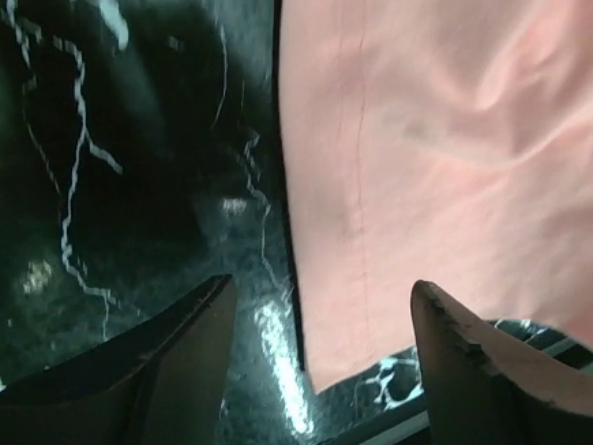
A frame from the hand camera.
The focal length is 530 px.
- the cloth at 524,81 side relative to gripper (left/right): right
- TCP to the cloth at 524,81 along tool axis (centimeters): 6.0
